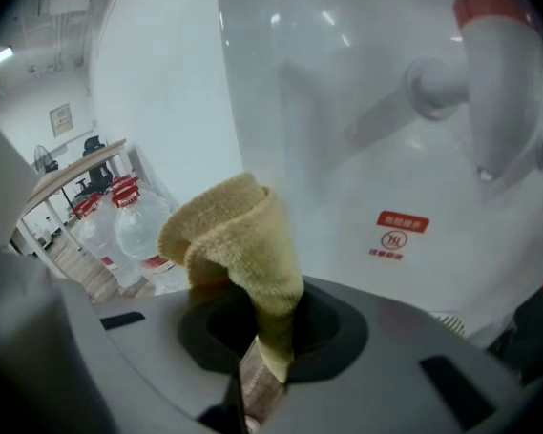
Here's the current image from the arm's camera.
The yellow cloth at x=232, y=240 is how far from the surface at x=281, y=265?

About 3.0 centimeters.

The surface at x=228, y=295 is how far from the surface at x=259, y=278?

About 2.1 centimeters.

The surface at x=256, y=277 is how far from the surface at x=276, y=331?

About 4.8 centimeters.

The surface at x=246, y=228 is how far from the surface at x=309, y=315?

About 6.3 centimeters.

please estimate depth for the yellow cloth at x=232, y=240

About 7.1 centimeters.

